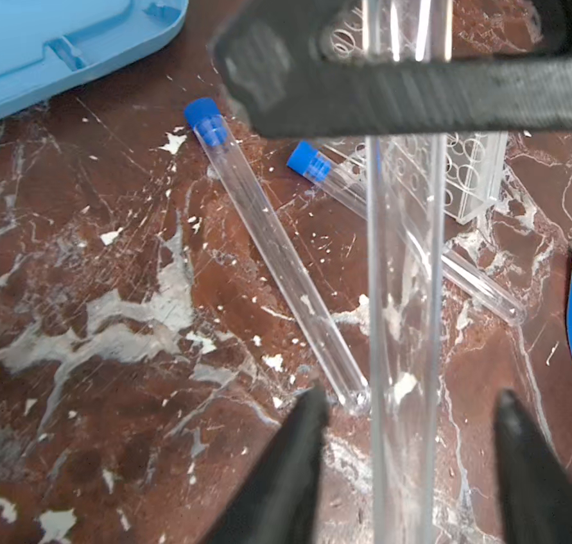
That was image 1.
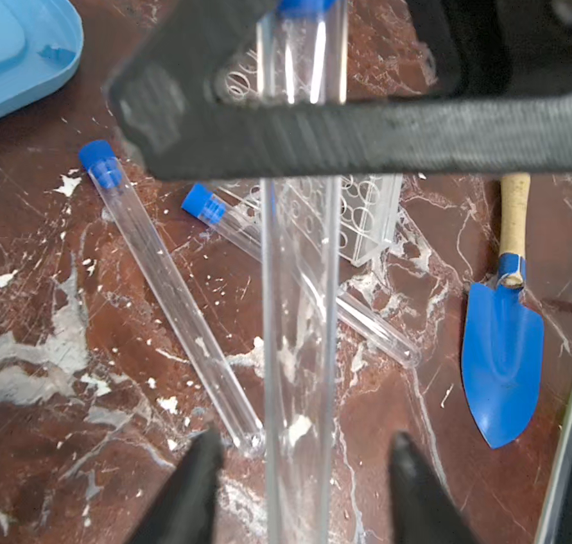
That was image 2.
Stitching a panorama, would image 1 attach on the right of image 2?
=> no
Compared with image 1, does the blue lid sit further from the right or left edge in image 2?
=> right
